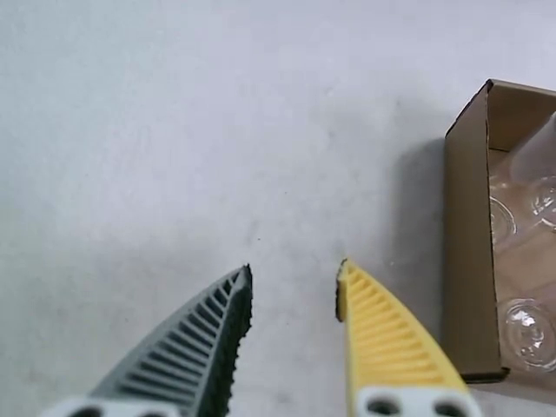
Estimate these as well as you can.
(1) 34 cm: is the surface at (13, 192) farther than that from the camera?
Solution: Nope.
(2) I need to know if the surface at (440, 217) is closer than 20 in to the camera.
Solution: Yep.
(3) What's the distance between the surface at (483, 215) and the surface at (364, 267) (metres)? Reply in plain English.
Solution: distance from the surface at (483, 215) to the surface at (364, 267) is roughly 0.066 m
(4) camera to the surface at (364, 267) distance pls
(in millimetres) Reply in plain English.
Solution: The surface at (364, 267) is at a depth of 219 mm.
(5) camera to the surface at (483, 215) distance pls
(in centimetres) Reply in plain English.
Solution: The z-distance from the camera to the surface at (483, 215) is 18.6 cm.
